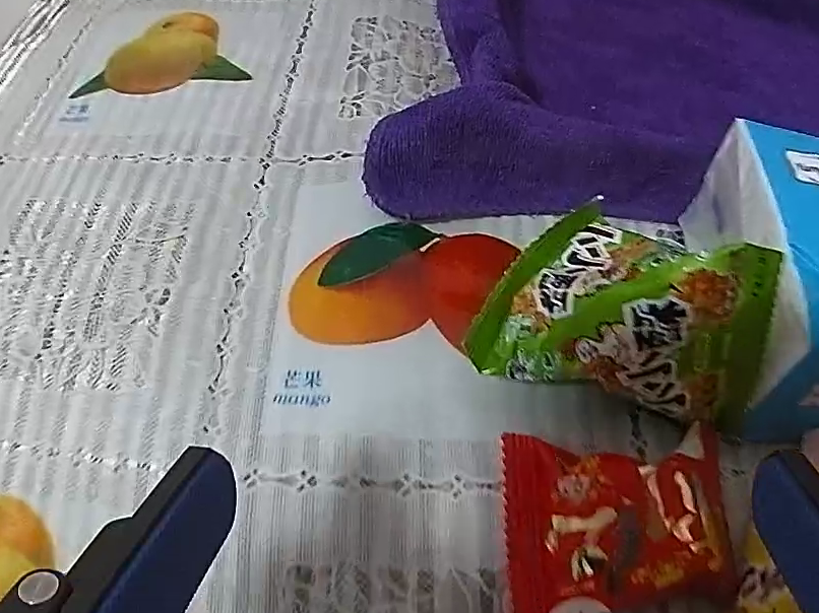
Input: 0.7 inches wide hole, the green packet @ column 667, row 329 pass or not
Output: no
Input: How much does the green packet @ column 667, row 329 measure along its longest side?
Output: about 3 inches
